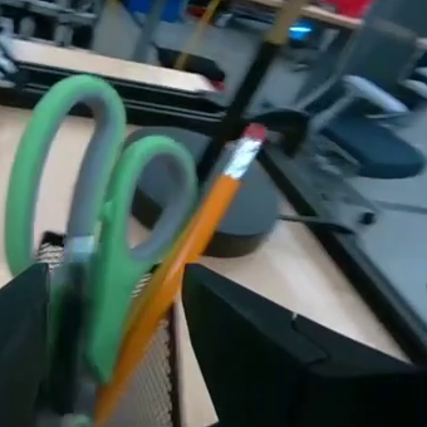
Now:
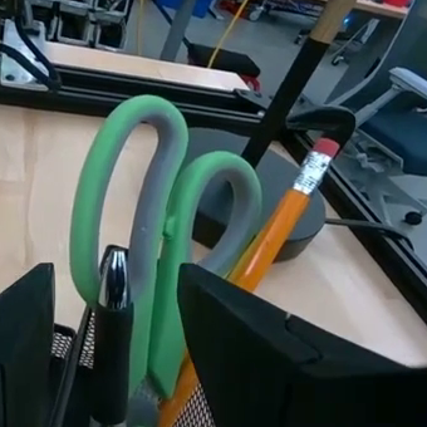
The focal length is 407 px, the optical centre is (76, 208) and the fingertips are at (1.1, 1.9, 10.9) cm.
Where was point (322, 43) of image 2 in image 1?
[272, 45]
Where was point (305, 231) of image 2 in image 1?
[258, 226]
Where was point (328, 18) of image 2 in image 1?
[280, 20]
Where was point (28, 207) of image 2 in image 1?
out of view
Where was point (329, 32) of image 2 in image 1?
[281, 35]
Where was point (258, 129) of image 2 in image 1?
[217, 128]
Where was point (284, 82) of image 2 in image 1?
[243, 83]
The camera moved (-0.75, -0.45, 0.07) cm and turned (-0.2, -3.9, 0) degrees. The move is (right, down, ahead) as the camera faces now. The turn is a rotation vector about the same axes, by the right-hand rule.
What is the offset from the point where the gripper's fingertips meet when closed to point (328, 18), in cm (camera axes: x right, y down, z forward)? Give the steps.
In image 1: (280, 20)
Lens distortion: small
Corrected for the turn = (280, 20) rotated by (0.2, 3.9, 0) degrees = (316, 11)
Parallax in x = 316 - 328 = -12 px
Pixels from centre = 316 - 76 = 240 px
Depth = (focal length * move right - pixels from centre * move ahead) / parallax = (407 * (-0.75) - 240 * 0.07) / (-12) = (-305.25 - 16.8) / (-12) = -322.05 / (-12) = 26.8 cm
Right of the camera ≈ 16.8 cm
Down from the camera ≈ -12.7 cm
Offset = (right, down, depth) - fingertips = (16.8, -12.7, 26.8) - (1.1, 1.9, 10.9) = (15.7, -14.6, 15.9) cm
Between the fingers? no
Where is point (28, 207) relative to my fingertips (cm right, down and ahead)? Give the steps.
In image 1: out of view, so can't triangulate
Depth ≈ 30.8 cm
Right of the camera = (x - centre x) * depth / focal length = (28 - 76) * 30.8 / 407 = -3.6 cm
Down from the camera = (y - centre y) * depth / focal length = (207 - 208) * 30.8 / 407 = -0.1 cm
Offset = (right, down, depth) - fingertips = (-3.6, -0.1, 30.8) - (1.1, 1.9, 10.9) = (-4.7, -2.0, 19.9) cm
Between the fingers? no
